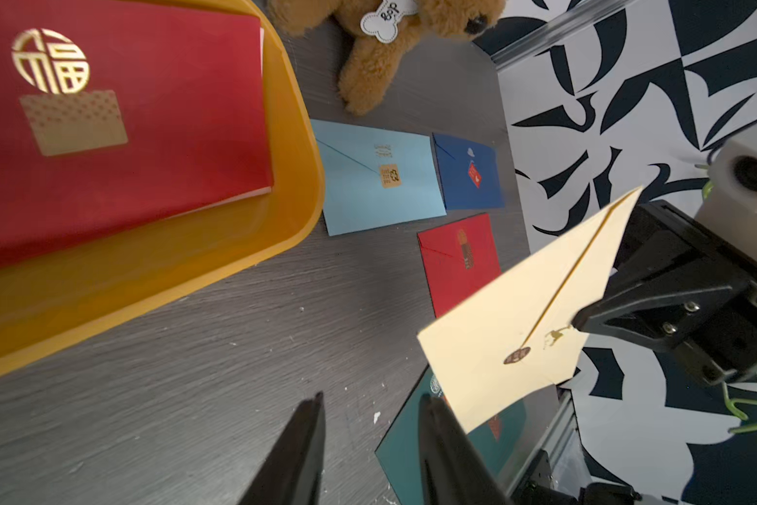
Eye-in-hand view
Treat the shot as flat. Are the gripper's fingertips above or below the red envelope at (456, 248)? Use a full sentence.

The gripper's fingertips appear below the red envelope at (456, 248) in the shot.

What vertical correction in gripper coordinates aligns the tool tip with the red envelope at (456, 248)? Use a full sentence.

For the arm to point straight at the red envelope at (456, 248), its up/down shift in the end effector's frame is 145 mm down.

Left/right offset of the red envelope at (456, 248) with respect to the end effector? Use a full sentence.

The side offset from the fingertips to the red envelope at (456, 248) works out to 136 mm to the right.

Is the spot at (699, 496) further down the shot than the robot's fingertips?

Yes.

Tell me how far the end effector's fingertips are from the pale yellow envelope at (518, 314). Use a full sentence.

Distance from the claw tips to the pale yellow envelope at (518, 314) is estimated at 101 mm.

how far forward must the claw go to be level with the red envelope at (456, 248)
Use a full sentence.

The forward distance from the fingertips along the approach axis to the red envelope at (456, 248) is 360 mm.

